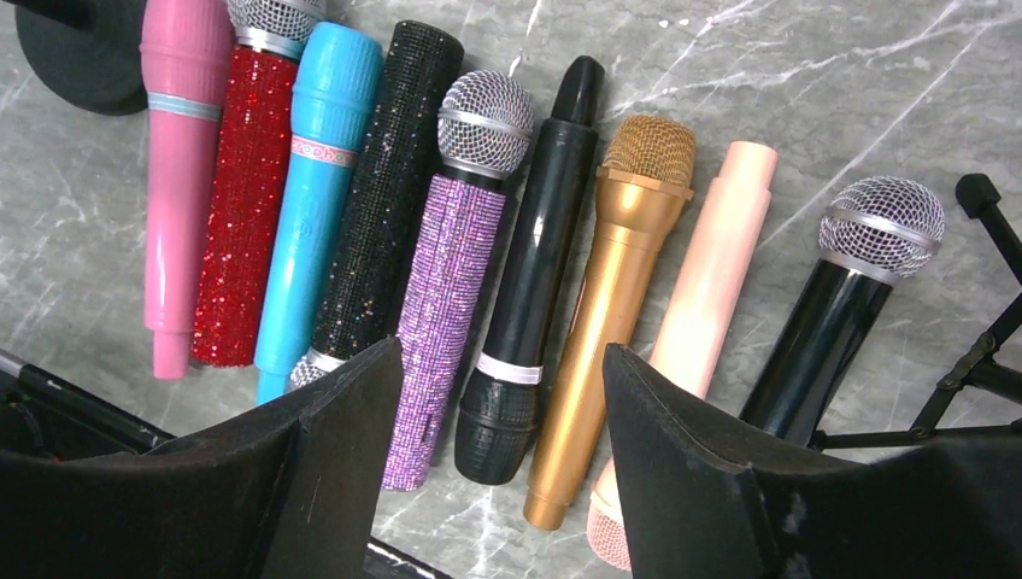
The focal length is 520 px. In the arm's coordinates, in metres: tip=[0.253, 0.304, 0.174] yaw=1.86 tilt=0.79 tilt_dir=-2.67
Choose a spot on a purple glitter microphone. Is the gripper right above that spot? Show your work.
Purple glitter microphone: pixel (483, 127)
Where the gripper would land: (559, 297)
Error right in the image ~ -0.034 m
Error up in the image ~ 0.086 m
Image right, in the arm's axes = (cos(yaw), sin(yaw)) = (cos(1.86), sin(1.86)) = (-0.285, 0.958)
Image up, in the arm's axes = (-sin(yaw), cos(yaw)) = (-0.958, -0.285)
Move = error right * image right + error up * image up = -0.034 * (-0.285, 0.958) + 0.086 * (-0.958, -0.285) = (-0.073, -0.057) m
New position = tip + move = (0.253, 0.304) + (-0.073, -0.057) = (0.180, 0.247) m
Distance to move = sqrt((-0.073)**2 + (-0.057)**2) = 0.093 m
Lined up (within 0.02 m)? 0.093 >= 0.02, so no
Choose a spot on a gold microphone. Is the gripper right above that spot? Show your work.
Gold microphone: pixel (644, 174)
Where the gripper would land: (559, 297)
Error right in the image ~ 0.044 m
Error up in the image ~ 0.062 m
Image right, in the arm's axes = (cos(yaw), sin(yaw)) = (cos(1.86), sin(1.86)) = (-0.285, 0.958)
Image up, in the arm's axes = (-sin(yaw), cos(yaw)) = (-0.958, -0.285)
Move = error right * image right + error up * image up = 0.044 * (-0.285, 0.958) + 0.062 * (-0.958, -0.285) = (-0.072, 0.024) m
New position = tip + move = (0.253, 0.304) + (-0.072, 0.024) = (0.181, 0.328) m
Distance to move = sqrt((-0.072)**2 + 0.024**2) = 0.076 m
Lined up (within 0.02 m)? 0.076 >= 0.02, so no
